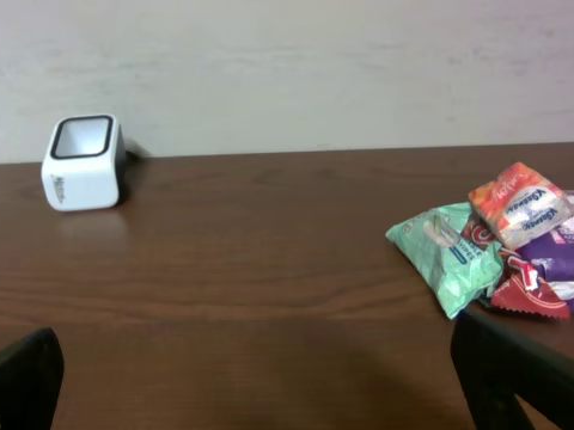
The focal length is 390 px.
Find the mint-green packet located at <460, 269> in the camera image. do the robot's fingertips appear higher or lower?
The robot's fingertips are lower in the camera image.
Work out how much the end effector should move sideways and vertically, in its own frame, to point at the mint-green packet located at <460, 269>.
To line the gripper up with the mint-green packet located at <460, 269> in its own frame, it should move 16.9 centimetres to the right and 9.6 centimetres down.
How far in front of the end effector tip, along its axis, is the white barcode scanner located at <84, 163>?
37.3 centimetres in the pointing direction.
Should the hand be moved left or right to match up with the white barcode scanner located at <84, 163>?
The white barcode scanner located at <84, 163>? left.
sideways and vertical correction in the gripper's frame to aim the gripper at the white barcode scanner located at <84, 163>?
You'd move 19.7 centimetres to the left and 6.6 centimetres down.
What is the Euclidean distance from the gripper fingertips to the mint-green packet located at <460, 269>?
The gap is 27.1 centimetres.
